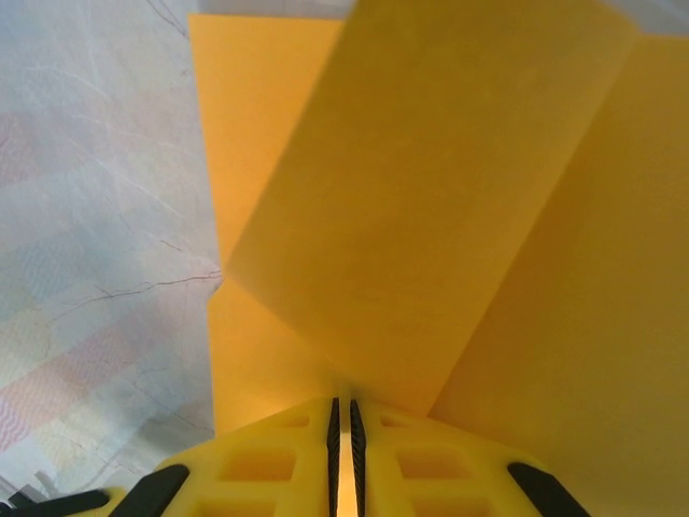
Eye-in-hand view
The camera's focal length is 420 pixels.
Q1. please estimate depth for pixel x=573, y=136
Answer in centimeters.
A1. Its depth is about 5.0 cm.

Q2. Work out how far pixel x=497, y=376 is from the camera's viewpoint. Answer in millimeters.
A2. 69 mm or so.

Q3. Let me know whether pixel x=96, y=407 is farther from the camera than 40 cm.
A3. nope

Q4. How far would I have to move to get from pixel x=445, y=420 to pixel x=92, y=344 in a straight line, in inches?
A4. 5.4 in or so.

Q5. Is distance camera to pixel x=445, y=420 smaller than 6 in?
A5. yep

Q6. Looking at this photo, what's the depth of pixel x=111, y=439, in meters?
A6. Pixel x=111, y=439 sits about 0.195 m away.

